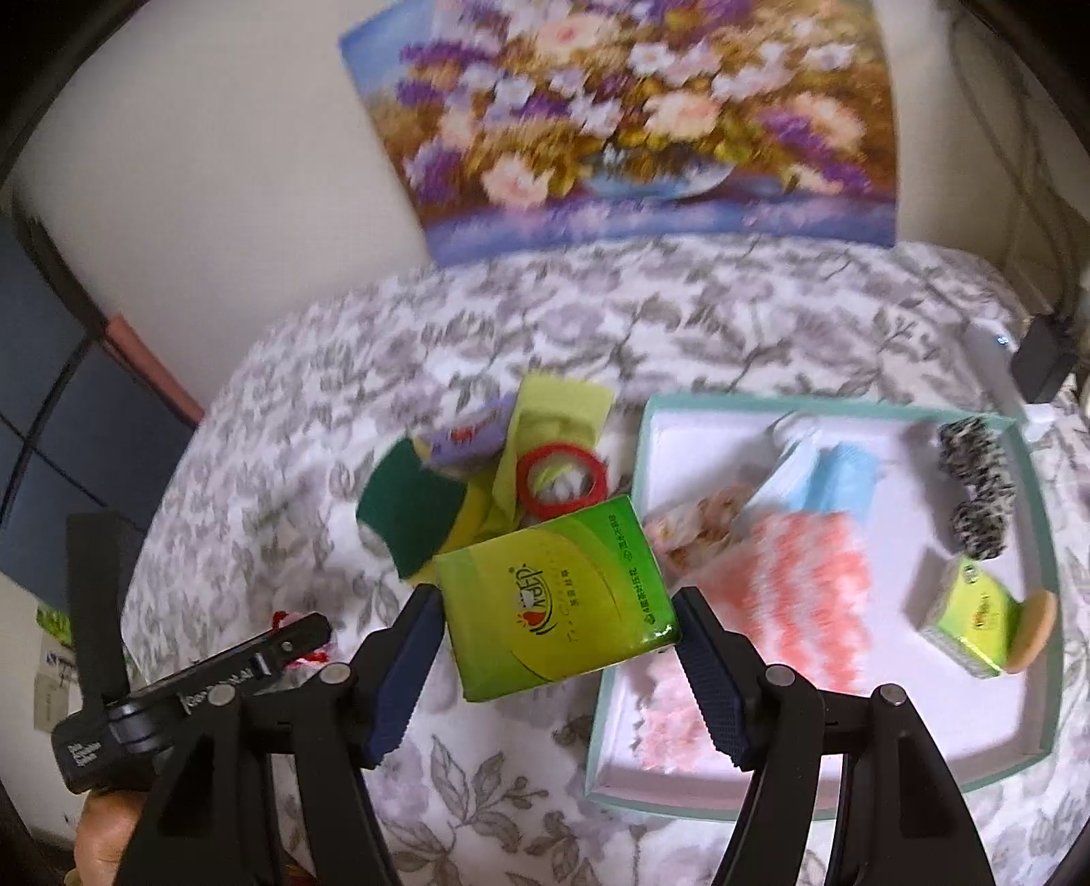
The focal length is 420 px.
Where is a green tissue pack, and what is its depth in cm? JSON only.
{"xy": [562, 598], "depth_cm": 11.1}
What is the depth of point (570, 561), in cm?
11.4
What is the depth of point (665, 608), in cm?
10.7
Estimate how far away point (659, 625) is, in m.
0.105
